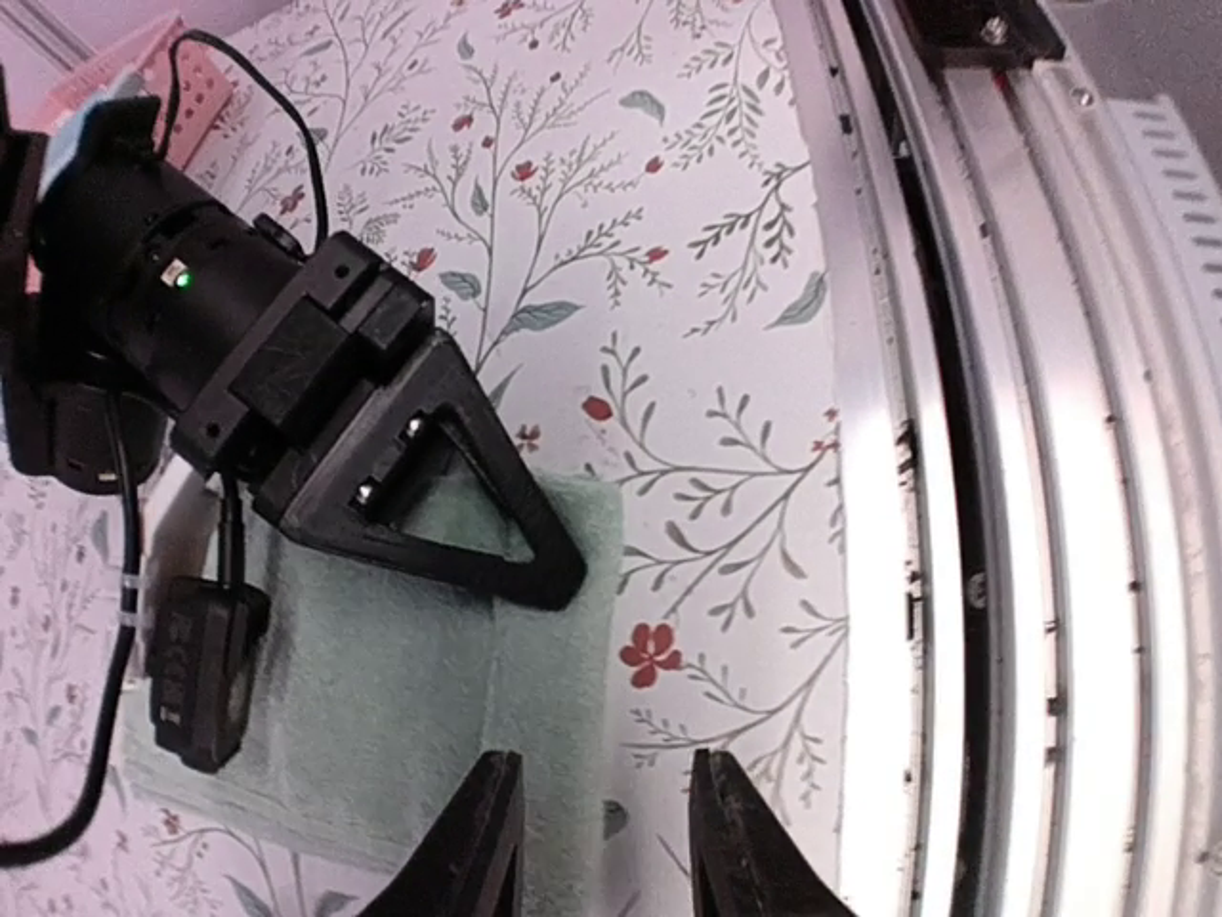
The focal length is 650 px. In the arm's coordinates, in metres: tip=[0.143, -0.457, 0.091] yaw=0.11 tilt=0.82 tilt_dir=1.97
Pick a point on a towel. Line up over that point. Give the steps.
Towel: at (396, 677)
Where the gripper would land: (696, 729)
Gap right in the picture: about -0.093 m
Gap up in the picture: about 0.012 m
Picture right, in the arm's axes = (cos(yaw), sin(yaw)) = (cos(0.11), sin(0.11)) = (0.994, 0.110)
Picture up, in the arm's axes = (-sin(yaw), cos(yaw)) = (-0.110, 0.994)
Move = gap right * picture right + gap up * picture up = -0.093 * (0.994, 0.110) + 0.012 * (-0.110, 0.994) = (-0.094, 0.002) m
Goal = tip + move = (0.143, -0.457) + (-0.094, 0.002) = (0.049, -0.455) m
Length of the move = sqrt((-0.094)^2 + 0.002^2) = 0.094 m
Lined up before the move (within 0.02 m)? 0.094 >= 0.02, so no
